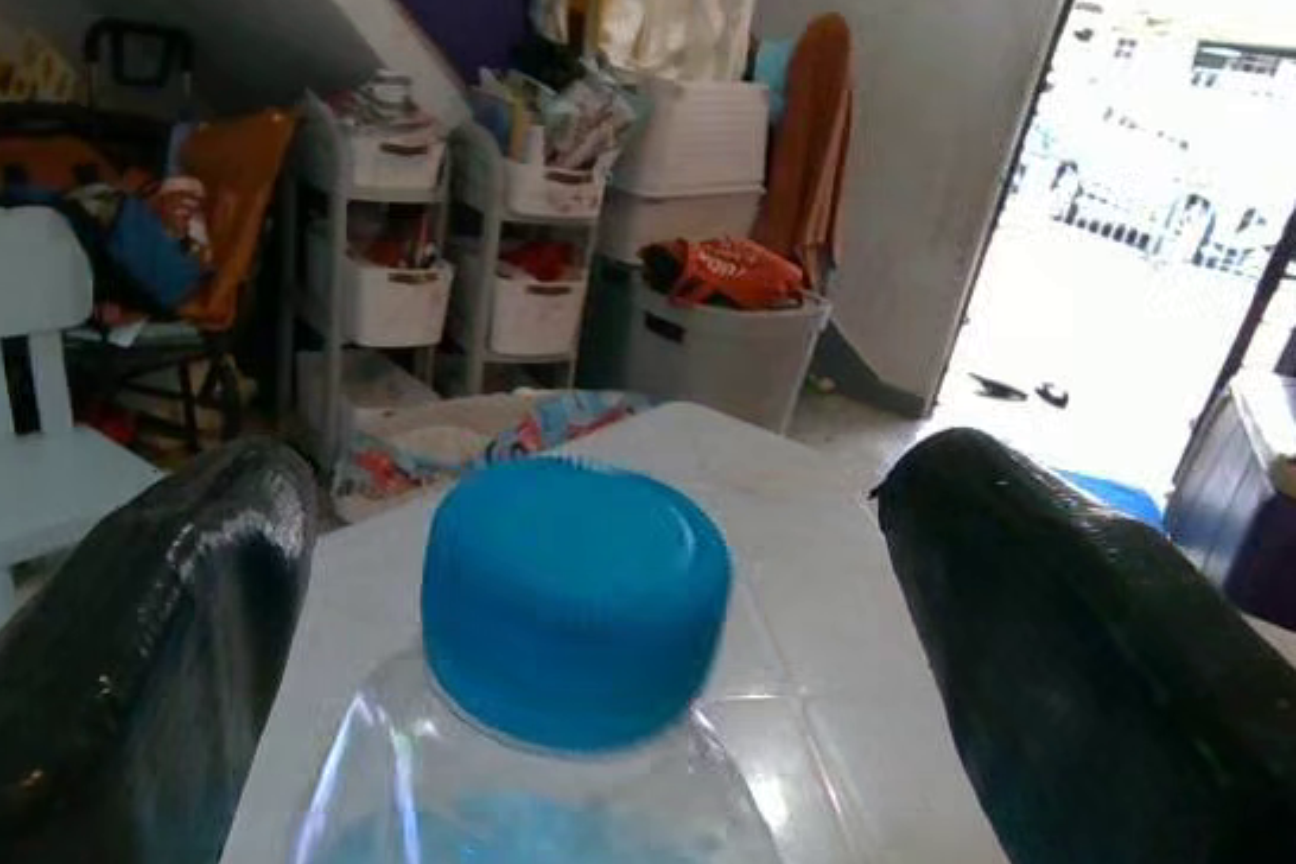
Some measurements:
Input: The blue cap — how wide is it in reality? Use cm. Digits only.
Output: 2.6
